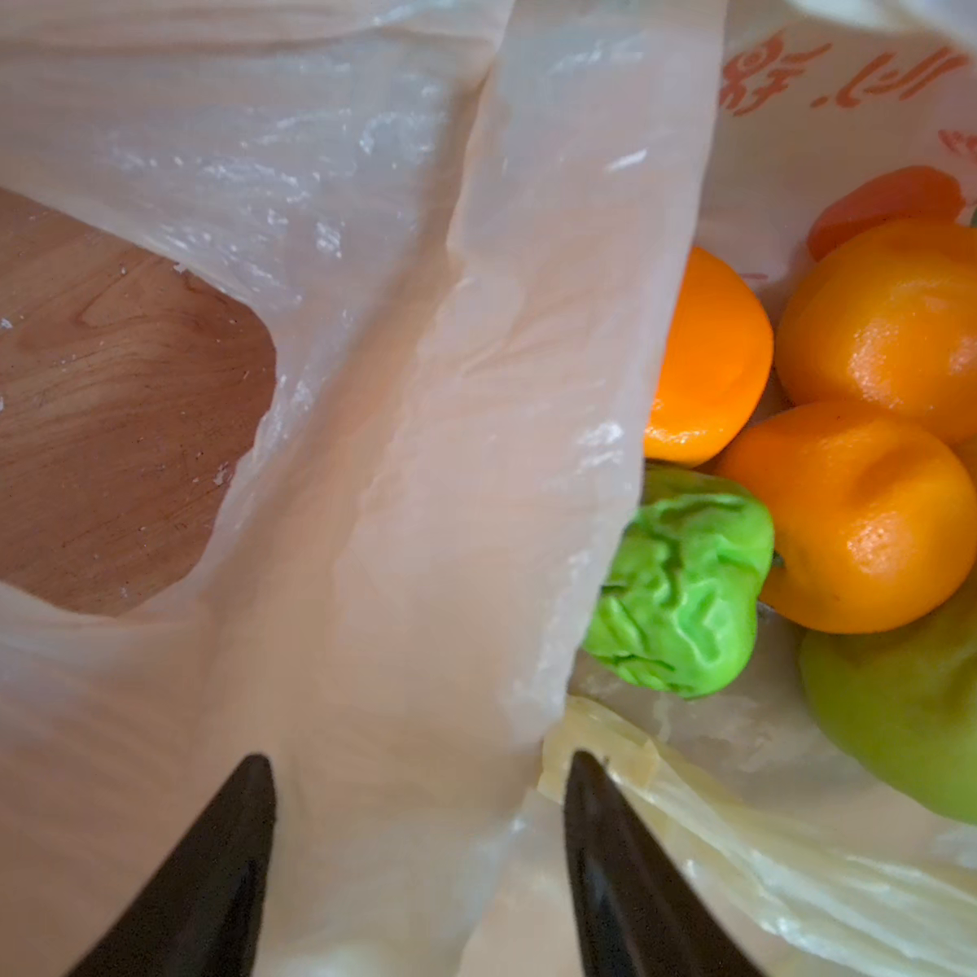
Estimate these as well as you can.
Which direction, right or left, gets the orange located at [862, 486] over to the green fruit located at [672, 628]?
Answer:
left
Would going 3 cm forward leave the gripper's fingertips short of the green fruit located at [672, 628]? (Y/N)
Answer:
Y.
